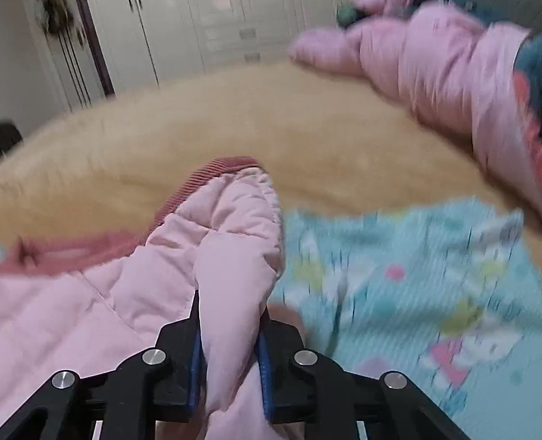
Give a pixel on a crumpled pink duvet, and its distance along the optical axis in inches. Return JSON.

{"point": [449, 67], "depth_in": 16.6}

Where in the image do you see any sheet, and how far from the camera (in inches)? Return JSON.

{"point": [449, 296], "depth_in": 8.9}

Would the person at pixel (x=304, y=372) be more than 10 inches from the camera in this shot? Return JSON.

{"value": null}

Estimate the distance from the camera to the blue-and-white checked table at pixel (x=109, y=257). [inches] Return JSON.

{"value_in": null}

